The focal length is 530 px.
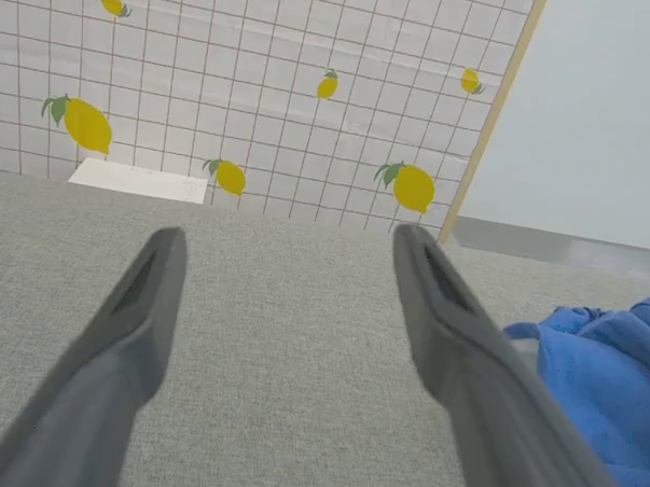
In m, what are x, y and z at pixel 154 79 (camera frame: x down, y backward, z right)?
(-0.273, -0.821, -0.281)

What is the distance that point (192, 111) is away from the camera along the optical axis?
0.857 m

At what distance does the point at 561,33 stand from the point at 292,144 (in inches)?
21.58

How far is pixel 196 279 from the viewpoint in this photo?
0.328 meters

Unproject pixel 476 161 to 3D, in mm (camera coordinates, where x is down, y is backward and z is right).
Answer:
(-151, -961, 268)

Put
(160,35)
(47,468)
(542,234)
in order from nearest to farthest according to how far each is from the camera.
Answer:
(47,468) < (160,35) < (542,234)

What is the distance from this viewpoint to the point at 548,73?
1.034 metres

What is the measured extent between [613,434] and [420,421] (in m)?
0.085

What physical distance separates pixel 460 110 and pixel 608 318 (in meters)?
0.680

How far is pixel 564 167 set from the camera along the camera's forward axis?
1.154 m

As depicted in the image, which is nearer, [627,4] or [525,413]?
[525,413]

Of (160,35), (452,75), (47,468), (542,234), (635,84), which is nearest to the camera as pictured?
(47,468)

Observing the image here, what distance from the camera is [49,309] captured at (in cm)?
27.2

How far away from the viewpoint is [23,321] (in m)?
0.261

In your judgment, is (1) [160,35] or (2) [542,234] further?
(2) [542,234]

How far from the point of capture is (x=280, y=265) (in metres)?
0.373

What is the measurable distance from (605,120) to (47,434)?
1233 millimetres

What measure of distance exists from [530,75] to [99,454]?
111.1 cm

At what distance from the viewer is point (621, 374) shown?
0.854 ft

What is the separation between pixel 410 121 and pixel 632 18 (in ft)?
1.573

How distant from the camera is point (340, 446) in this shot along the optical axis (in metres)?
0.253

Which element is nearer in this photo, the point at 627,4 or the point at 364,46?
the point at 364,46

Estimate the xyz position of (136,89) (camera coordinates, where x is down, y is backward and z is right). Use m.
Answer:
(-0.257, -0.826, -0.314)
